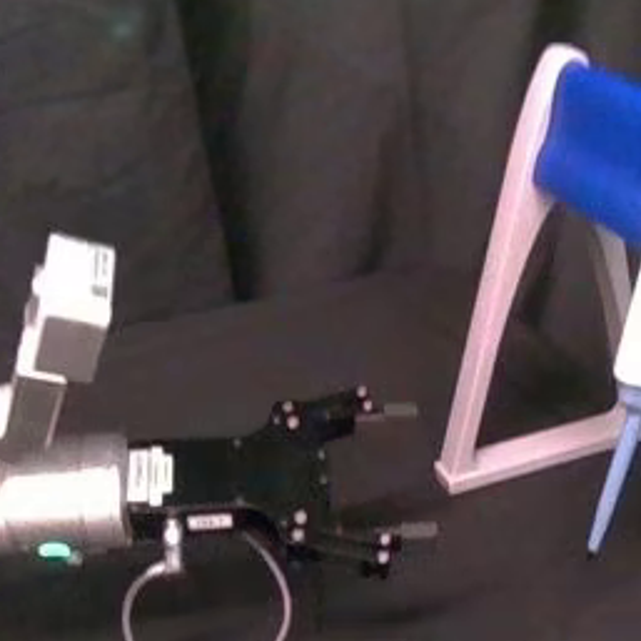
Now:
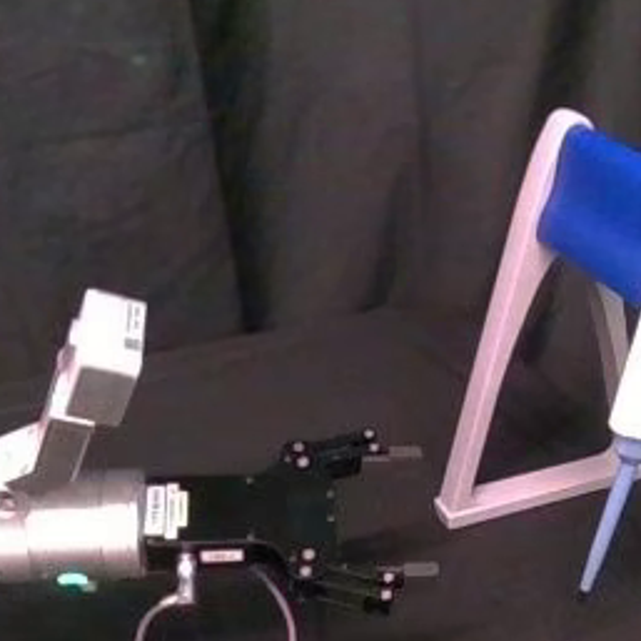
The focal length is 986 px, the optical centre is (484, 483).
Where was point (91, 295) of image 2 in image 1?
[55, 240]
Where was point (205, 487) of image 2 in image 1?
[190, 451]
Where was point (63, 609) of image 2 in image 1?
[48, 585]
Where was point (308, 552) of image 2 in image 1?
[299, 515]
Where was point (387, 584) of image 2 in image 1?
[384, 547]
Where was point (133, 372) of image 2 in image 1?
[102, 322]
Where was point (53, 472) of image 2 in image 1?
[26, 435]
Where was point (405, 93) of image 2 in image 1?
[393, 47]
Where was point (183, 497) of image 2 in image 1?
[167, 461]
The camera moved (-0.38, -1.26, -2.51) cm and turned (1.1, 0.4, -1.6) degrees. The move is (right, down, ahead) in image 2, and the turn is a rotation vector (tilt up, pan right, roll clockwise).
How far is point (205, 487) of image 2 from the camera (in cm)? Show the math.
Match in image 1: (190, 451)
Lens distortion: small
Corrected for the turn = (190, 451) rotated by (-1.1, -0.4, 1.6) degrees = (183, 462)
Parallax in y = 462 - 487 = -25 px
Pixels from centre = 462 - 483 = -21 px
Depth = (focal length * move down - pixels from centre * move ahead) / parallax = (986 * (-1.26) - (-21) * (-2.51)) / (-25) = (-1242.36 - 52.71) / (-25) = -1295.07 / (-25) = 51.8 cm
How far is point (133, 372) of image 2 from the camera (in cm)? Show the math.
Match in image 1: (102, 322)
Lens distortion: small
Corrected for the turn = (102, 322) rotated by (-1.1, -0.4, 1.6) degrees = (100, 330)
Parallax in y = 330 - 372 = -42 px
Pixels from centre = 330 - 483 = -153 px
Depth = (focal length * move down - pixels from centre * move ahead) / parallax = (986 * (-1.26) - (-153) * (-2.51)) / (-42) = (-1242.36 - 384.03) / (-42) = -1626.39 / (-42) = 38.7 cm
